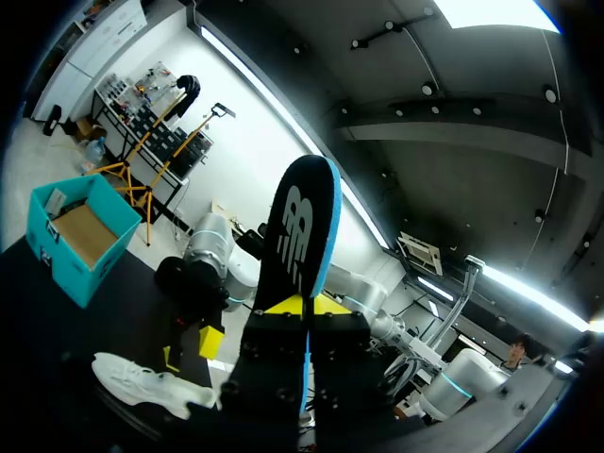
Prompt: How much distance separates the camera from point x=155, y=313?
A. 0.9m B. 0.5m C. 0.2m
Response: B.

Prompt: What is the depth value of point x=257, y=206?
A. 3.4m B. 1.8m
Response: A.

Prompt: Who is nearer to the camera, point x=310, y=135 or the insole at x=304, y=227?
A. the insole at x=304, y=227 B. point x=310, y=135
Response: A.

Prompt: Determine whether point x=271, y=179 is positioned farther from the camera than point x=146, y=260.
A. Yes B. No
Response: A.

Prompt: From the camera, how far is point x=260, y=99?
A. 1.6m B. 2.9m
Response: B.

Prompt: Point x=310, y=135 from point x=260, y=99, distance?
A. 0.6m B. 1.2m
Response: B.

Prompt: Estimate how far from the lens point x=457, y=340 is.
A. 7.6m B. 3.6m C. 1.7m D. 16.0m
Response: B.

